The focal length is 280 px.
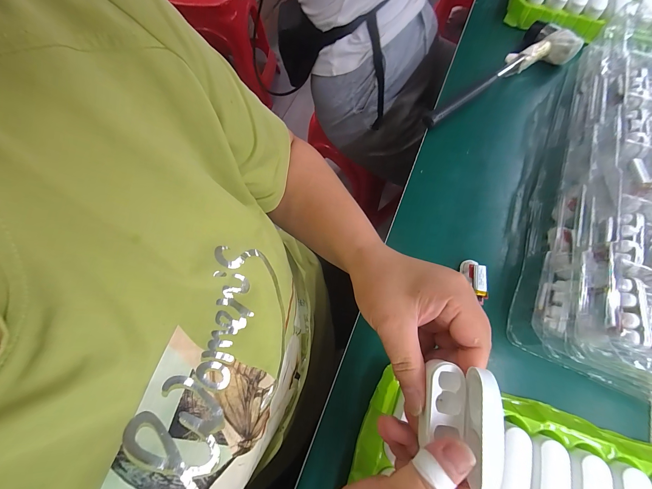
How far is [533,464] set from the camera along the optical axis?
0.779 feet

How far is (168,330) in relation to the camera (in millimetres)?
182

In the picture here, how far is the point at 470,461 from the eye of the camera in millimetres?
155

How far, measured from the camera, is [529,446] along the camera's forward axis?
0.240 meters

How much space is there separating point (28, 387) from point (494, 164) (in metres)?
0.490

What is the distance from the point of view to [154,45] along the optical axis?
0.459 feet

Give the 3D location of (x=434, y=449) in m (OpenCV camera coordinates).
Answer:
(0.064, 0.121, 0.163)

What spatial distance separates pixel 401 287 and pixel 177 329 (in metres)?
0.157

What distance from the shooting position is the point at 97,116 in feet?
0.438

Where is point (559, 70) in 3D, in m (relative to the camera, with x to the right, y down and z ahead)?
(0.364, -0.272, 0.431)

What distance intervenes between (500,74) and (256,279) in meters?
0.468

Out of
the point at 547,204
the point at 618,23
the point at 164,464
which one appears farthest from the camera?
the point at 618,23

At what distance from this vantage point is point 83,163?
133 mm

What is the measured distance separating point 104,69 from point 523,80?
0.563 meters

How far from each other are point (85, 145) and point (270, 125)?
16.4 cm

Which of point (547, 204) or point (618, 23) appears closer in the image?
point (547, 204)

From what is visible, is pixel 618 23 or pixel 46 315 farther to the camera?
pixel 618 23

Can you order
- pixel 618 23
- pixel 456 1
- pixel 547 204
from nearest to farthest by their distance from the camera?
pixel 547 204 → pixel 618 23 → pixel 456 1

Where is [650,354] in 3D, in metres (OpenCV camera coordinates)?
(0.263, 0.089, 0.224)

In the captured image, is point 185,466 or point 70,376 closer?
point 70,376

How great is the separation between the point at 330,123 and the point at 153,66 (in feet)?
1.687

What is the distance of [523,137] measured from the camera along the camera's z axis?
39.6 cm

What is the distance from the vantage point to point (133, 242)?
0.495 feet
